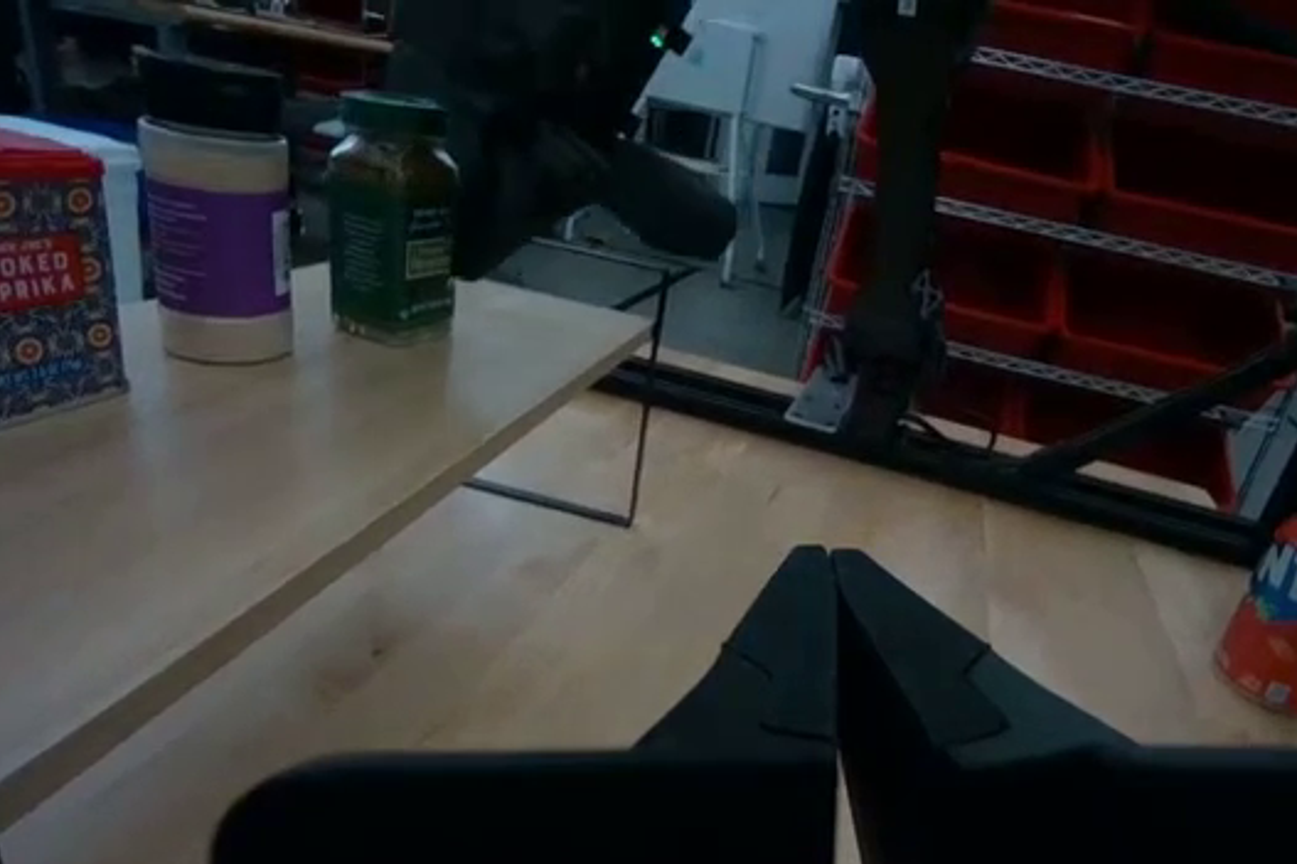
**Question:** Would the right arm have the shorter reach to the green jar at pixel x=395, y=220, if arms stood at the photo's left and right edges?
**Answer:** No

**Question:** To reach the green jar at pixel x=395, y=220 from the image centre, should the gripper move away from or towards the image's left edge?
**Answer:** Towards

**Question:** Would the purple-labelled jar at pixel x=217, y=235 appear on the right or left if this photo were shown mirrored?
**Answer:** Right

